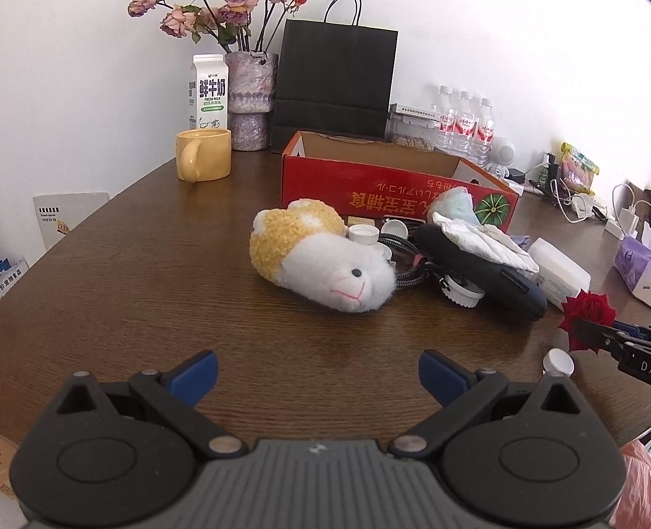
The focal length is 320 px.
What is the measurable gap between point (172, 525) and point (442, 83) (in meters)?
0.905

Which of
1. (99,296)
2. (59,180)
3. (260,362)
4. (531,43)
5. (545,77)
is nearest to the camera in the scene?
(260,362)

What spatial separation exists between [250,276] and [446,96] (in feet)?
2.371

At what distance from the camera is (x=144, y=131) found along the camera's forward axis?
2.410ft

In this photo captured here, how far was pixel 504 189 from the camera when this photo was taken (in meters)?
0.410

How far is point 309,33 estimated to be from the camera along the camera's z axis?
1.828 ft

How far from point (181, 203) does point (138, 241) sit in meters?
0.111

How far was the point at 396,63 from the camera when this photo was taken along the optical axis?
672 mm

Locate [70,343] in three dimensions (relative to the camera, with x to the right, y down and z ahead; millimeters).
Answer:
(-186, 55, 169)

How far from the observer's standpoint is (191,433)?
6.0 cm

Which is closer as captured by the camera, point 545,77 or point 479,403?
point 479,403

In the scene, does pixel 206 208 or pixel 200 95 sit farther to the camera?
pixel 200 95

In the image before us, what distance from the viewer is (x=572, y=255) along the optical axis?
0.415m

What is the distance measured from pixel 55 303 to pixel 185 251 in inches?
5.52

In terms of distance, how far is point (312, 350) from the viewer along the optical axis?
20.2 cm

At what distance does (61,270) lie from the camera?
236mm

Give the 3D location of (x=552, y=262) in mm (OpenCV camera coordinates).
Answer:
(240, -5, 271)

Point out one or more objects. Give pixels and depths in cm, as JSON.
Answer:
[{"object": "yellow mug", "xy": [202, 155], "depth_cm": 44.8}, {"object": "open red cardboard box", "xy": [388, 183], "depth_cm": 37.2}, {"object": "milk carton", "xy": [209, 92], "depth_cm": 55.8}, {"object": "black paper bag", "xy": [336, 77], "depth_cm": 60.5}, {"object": "dark pouch", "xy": [482, 267], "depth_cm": 23.9}]
